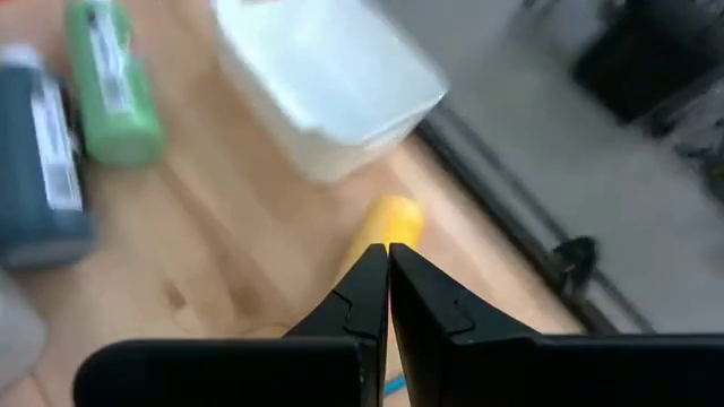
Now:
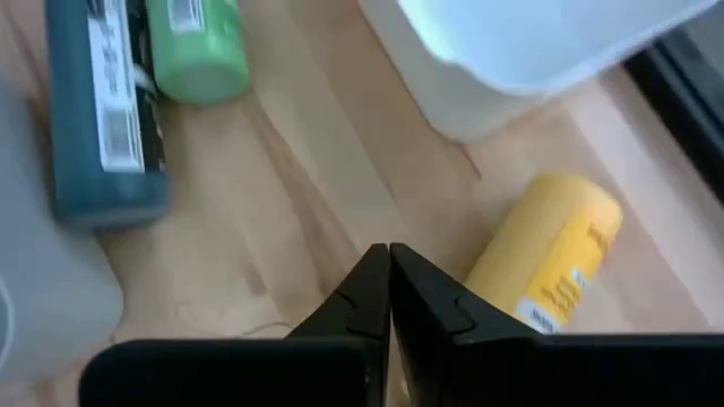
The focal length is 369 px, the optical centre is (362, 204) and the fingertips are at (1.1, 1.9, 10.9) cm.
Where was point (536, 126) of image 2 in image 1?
[368, 172]
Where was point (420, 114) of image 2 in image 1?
[293, 170]
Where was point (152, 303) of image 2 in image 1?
[78, 330]
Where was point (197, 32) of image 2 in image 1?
[126, 113]
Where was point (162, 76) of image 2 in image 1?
[94, 144]
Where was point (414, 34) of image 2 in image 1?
[284, 114]
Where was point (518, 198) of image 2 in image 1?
[364, 218]
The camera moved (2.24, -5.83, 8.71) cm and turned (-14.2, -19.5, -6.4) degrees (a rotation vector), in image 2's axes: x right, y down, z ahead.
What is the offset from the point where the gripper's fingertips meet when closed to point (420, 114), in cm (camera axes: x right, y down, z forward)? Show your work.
Same point in image 1: (293, 170)
Lens distortion: small
Without the rotation = (293, 170) rotated by (14.2, 19.5, 6.4) degrees = (430, 72)
Disparity in y = 72 - 114 = -42 px
Pixels from centre = 72 - 204 = -132 px
Depth = (focal length * move down - pixels from centre * move ahead) / disparity = (369 * (-5.83) - (-132) * 8.71) / (-42) = (-2151.27 - (-1149.72)) / (-42) = -1001.55 / (-42) = 23.8 cm
Right of the camera = (x - centre x) * depth / focal length = (420 - 362) * 23.8 / 369 = 3.7 cm
Down from the camera = (y - centre y) * depth / focal length = (114 - 204) * 23.8 / 369 = -5.8 cm
Offset = (right, down, depth) - fingertips = (3.7, -5.8, 23.8) - (1.1, 1.9, 10.9) = (2.6, -7.7, 12.9) cm
Is that point where the fingertips would close? no
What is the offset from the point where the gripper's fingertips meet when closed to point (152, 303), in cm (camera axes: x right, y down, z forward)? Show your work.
Same point in image 1: (78, 330)
Lens distortion: small
Without the rotation = (78, 330) rotated by (14.2, 19.5, 6.4) degrees = (243, 202)
Disparity in y = 202 - 303 = -101 px
Pixels from centre = 202 - 204 = -2 px
Depth = (focal length * move down - pixels from centre * move ahead) / disparity = (369 * (-5.83) - (-2) * 8.71) / (-101) = (-2151.27 - (-17.42)) / (-101) = -2133.85 / (-101) = 21.1 cm
Right of the camera = (x - centre x) * depth / focal length = (152 - 362) * 21.1 / 369 = -12.0 cm
Down from the camera = (y - centre y) * depth / focal length = (303 - 204) * 21.1 / 369 = 5.7 cm
Offset = (right, down, depth) - fingertips = (-12.0, 5.7, 21.1) - (1.1, 1.9, 10.9) = (-13.1, 3.8, 10.2) cm
Is that point where the fingertips would close? no
